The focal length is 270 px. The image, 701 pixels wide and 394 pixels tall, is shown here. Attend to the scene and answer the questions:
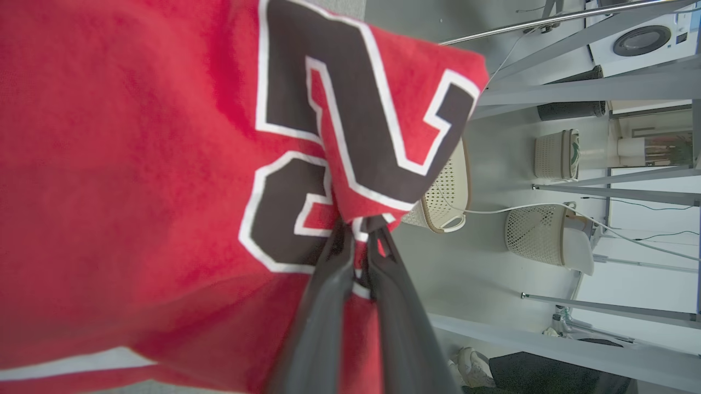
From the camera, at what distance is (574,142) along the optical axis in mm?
1679

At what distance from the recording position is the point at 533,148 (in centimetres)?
180.2

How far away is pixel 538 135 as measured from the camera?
72.33 inches

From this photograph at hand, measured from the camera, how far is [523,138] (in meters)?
1.683

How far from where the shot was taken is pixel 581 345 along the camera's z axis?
639 mm

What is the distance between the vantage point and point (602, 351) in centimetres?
60.2

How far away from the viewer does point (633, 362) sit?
22.15 inches
